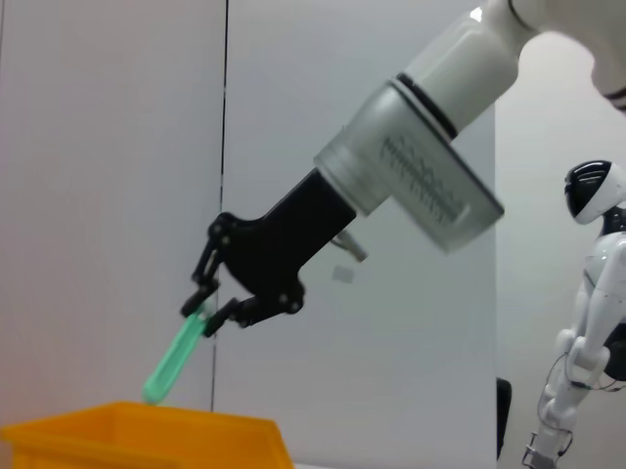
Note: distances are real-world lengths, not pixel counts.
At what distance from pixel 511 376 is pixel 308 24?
1978mm

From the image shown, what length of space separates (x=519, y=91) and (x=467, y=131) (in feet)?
6.10

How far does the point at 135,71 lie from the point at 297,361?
1.471 ft

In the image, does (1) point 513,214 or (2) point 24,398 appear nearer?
(2) point 24,398

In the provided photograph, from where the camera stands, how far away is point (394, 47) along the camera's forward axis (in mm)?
853

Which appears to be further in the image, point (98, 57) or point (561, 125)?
point (561, 125)

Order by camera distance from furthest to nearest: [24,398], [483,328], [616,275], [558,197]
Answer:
[558,197]
[616,275]
[483,328]
[24,398]

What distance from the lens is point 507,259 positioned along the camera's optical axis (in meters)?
2.49

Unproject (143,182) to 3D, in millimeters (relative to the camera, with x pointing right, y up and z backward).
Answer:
(-205, 69, -752)

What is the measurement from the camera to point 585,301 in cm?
202.1

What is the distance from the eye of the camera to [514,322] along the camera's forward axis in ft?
8.09

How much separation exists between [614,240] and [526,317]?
698mm

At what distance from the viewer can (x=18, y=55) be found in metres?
0.58

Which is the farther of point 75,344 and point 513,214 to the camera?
point 513,214

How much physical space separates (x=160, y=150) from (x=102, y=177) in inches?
4.67

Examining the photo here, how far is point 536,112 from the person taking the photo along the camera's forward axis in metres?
2.46

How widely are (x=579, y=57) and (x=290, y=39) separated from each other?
76.58 inches

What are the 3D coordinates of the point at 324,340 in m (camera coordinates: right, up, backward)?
(0.026, -0.148, -0.852)

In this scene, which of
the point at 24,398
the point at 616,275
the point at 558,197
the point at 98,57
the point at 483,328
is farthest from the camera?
the point at 558,197

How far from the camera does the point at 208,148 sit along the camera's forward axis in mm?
893

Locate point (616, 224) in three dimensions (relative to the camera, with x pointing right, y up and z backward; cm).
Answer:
(99.1, 4.1, -192.3)

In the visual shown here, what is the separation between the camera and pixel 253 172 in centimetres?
90.5

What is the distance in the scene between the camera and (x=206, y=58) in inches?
35.06
